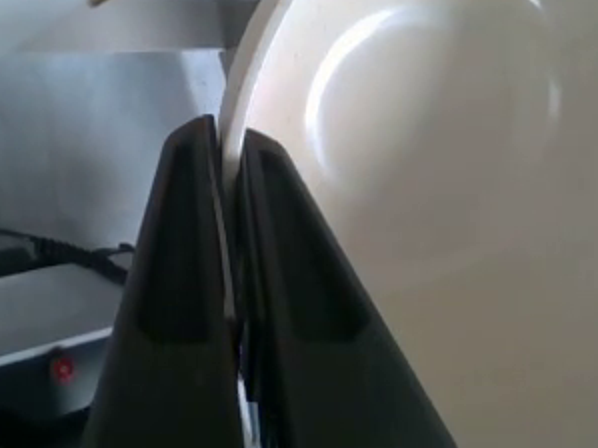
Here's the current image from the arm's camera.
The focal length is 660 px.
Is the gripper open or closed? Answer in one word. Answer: Closed
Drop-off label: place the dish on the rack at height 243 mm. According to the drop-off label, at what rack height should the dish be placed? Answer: 243 mm
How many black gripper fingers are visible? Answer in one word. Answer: Two
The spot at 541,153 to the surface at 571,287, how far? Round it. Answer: Roughly 4 cm in a straight line.
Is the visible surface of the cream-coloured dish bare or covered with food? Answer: Bare
